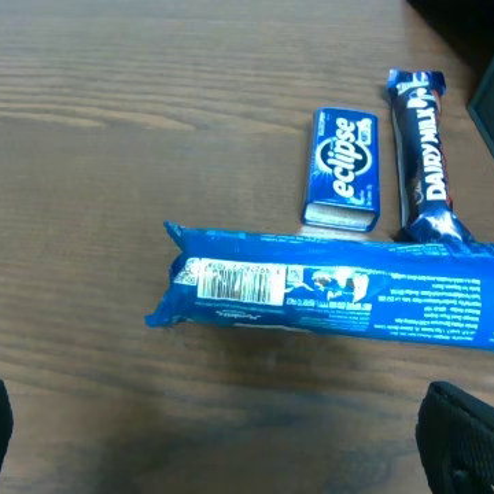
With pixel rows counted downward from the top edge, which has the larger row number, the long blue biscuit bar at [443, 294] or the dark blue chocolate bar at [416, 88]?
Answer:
the long blue biscuit bar
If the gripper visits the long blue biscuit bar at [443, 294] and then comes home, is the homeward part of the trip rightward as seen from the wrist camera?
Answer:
no
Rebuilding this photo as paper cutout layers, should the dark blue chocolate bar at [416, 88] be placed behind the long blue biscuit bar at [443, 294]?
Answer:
yes
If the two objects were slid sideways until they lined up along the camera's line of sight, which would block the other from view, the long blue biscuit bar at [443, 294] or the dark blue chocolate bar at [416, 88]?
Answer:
the long blue biscuit bar
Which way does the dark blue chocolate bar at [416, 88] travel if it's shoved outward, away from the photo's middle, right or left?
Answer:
right
